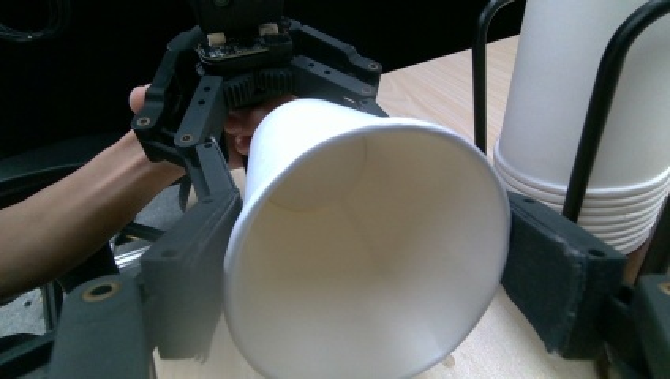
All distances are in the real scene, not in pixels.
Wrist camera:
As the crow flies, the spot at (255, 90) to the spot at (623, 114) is 163 mm.
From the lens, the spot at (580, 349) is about 68 mm away.
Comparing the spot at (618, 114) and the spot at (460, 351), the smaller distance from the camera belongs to the spot at (618, 114).
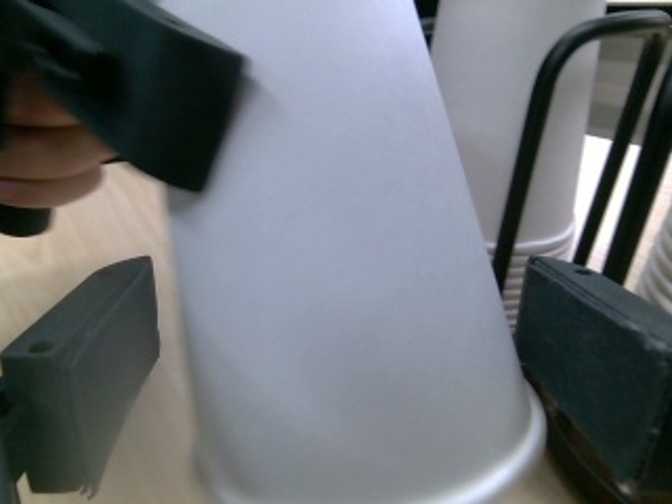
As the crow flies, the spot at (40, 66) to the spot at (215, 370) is 64 mm.
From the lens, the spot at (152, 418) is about 171 mm away.
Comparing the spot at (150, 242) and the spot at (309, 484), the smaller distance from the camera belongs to the spot at (309, 484).
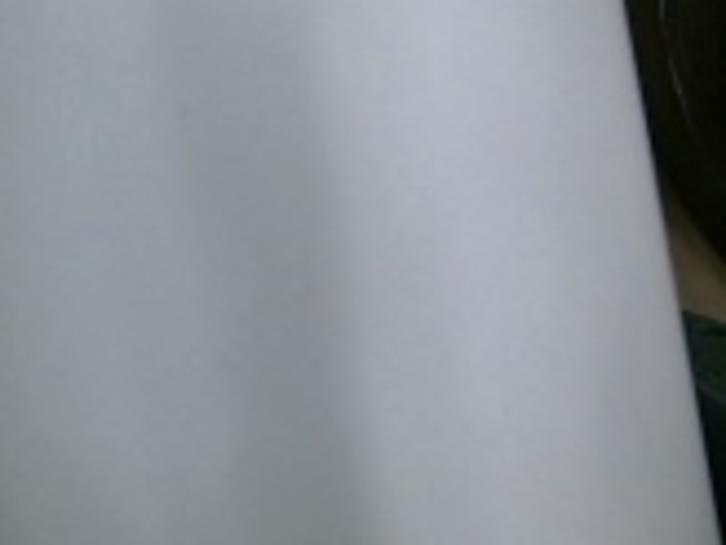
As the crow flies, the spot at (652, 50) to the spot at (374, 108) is 120 mm.
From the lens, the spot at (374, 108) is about 51 mm away.
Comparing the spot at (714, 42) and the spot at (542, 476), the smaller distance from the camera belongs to the spot at (542, 476).
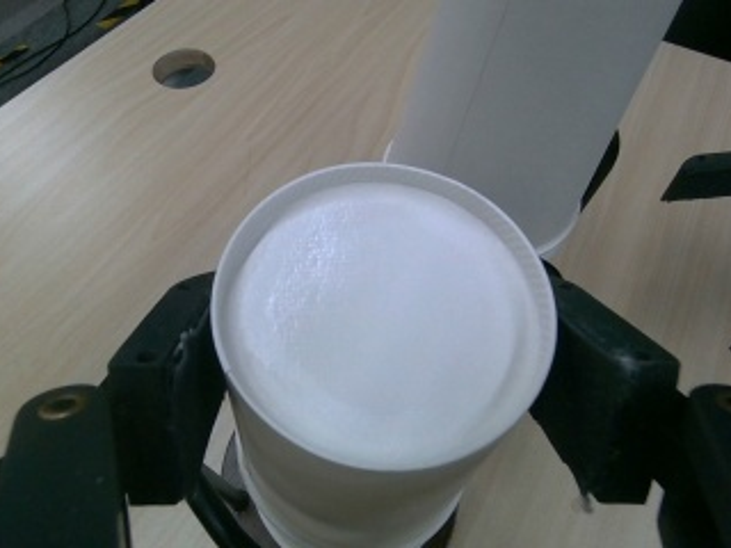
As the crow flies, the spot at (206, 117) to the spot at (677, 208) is 327 mm.
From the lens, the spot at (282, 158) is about 338 mm away.
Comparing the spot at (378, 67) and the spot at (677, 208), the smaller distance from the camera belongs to the spot at (677, 208).
